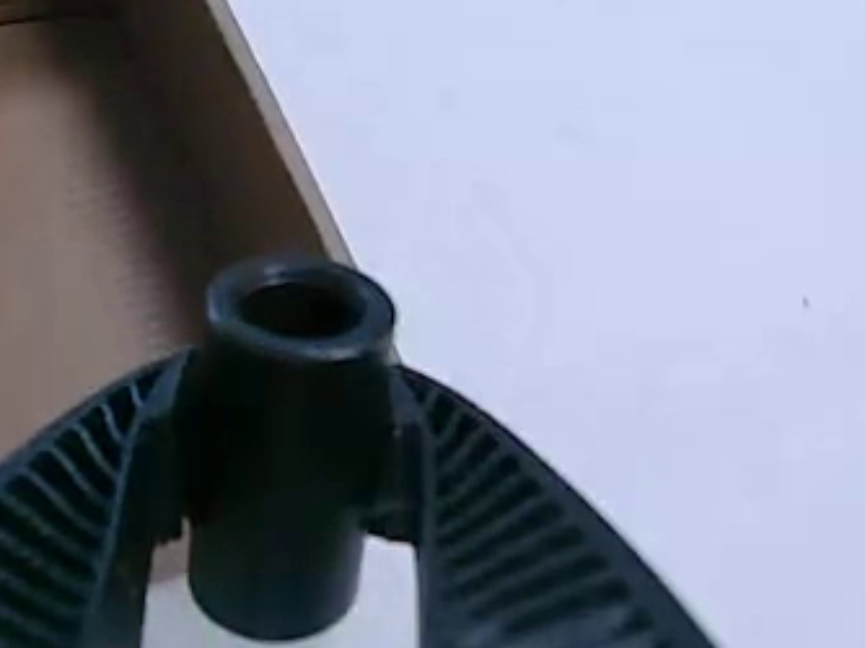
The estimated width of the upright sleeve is 0.9 inches.
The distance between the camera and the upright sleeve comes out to 4.7 inches.
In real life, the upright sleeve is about 1.6 inches long.
